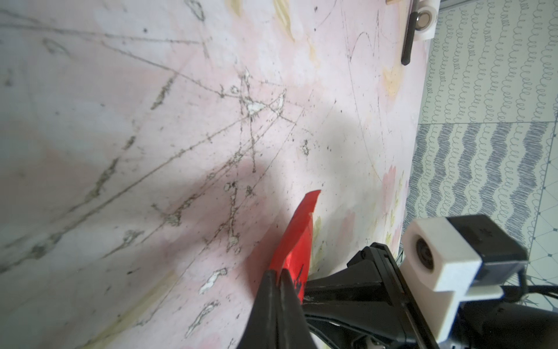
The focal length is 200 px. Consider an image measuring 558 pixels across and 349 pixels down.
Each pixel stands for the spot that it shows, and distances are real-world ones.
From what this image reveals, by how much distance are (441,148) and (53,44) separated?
2.609 feet

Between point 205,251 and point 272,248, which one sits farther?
point 272,248

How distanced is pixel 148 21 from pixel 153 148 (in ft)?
0.150

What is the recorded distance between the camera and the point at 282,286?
0.080 meters

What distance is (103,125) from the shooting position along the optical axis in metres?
0.070

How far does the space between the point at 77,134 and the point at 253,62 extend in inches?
3.40

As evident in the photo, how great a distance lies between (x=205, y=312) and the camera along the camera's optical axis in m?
0.111

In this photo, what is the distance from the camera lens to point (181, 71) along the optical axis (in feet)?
0.283

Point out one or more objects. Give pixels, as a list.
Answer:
- pouch (298, 236)

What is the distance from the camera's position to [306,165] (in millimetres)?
168

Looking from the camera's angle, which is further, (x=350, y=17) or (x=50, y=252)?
(x=350, y=17)

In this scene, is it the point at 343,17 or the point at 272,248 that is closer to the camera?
the point at 272,248

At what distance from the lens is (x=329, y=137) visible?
19.2cm

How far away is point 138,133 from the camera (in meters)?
0.078

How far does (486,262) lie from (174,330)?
0.533ft

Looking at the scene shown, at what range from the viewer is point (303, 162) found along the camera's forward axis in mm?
164

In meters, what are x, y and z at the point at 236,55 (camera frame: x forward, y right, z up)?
(0.105, -0.021, 0.057)

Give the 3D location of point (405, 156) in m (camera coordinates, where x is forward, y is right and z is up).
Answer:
(0.499, 0.333, 0.031)
